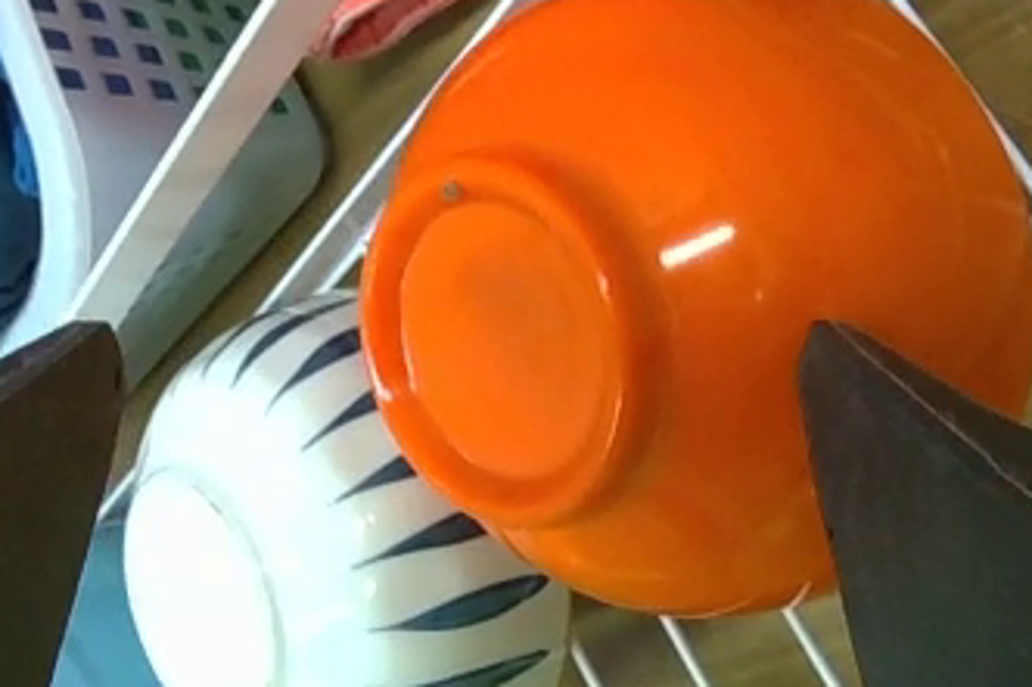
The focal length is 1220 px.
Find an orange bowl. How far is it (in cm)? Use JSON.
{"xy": [710, 153], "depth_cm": 15.9}
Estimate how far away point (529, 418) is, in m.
0.167
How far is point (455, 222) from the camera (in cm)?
17.2
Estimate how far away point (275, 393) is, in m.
0.239
